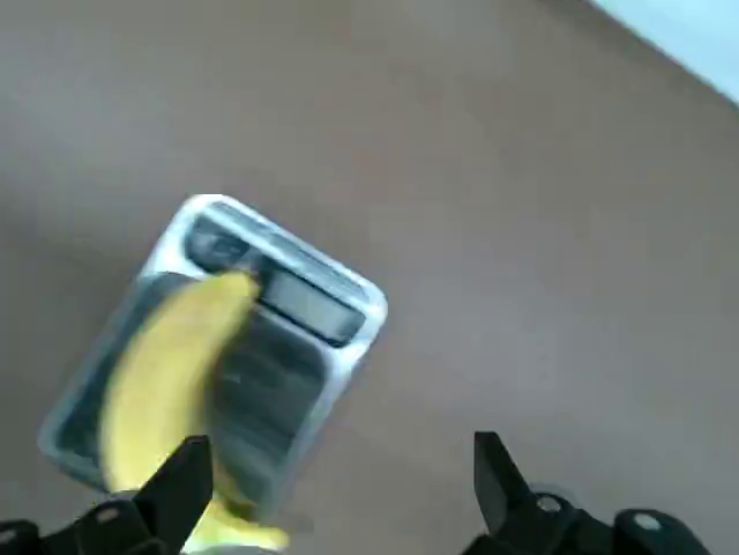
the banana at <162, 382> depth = 26.0 cm
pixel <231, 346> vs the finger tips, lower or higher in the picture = higher
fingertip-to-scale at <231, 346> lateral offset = 8.4 cm left
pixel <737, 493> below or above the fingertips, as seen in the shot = below
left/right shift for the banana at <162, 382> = 11.4 cm left
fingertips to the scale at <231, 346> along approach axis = 13.8 cm
